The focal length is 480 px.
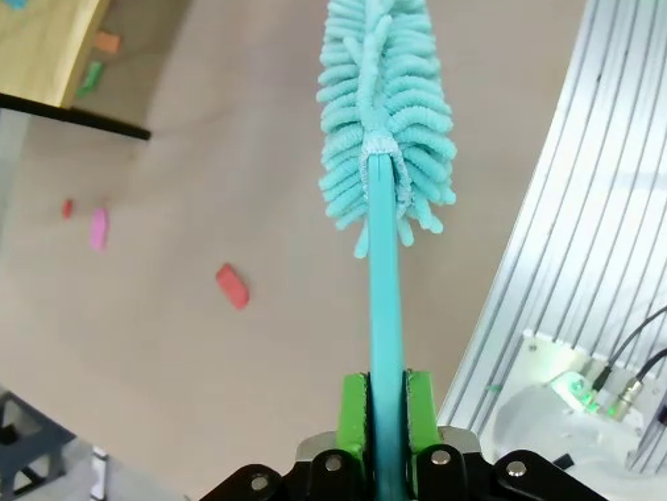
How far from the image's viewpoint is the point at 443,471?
0.315ft

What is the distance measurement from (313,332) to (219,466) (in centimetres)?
20.9

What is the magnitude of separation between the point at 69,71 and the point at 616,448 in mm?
699

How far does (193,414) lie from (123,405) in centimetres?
10.0

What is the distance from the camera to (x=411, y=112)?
0.604 ft

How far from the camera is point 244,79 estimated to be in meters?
0.477

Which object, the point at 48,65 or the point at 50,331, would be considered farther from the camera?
the point at 50,331

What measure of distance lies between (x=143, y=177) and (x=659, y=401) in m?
0.747

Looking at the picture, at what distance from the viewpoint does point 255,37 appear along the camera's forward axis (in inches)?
18.58

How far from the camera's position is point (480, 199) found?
45.1 centimetres

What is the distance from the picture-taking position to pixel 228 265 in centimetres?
49.6

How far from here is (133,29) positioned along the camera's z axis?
494 mm

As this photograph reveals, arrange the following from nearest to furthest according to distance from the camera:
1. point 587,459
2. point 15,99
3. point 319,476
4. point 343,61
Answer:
point 319,476 < point 343,61 < point 15,99 < point 587,459

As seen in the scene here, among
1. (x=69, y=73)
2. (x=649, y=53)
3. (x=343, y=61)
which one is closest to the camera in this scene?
(x=343, y=61)

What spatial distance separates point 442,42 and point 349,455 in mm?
437

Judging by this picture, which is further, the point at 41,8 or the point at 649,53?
the point at 649,53

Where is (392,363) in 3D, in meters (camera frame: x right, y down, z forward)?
(0.017, 0.034, 0.140)

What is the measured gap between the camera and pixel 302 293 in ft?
1.597

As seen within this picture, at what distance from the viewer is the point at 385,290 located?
0.156m

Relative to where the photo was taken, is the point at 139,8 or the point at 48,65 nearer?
the point at 48,65

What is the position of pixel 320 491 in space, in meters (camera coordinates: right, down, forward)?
(-0.003, 0.051, 0.094)

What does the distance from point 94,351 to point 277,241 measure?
0.278m

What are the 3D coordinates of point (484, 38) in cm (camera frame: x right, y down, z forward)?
(15.0, -21.5, 43.5)
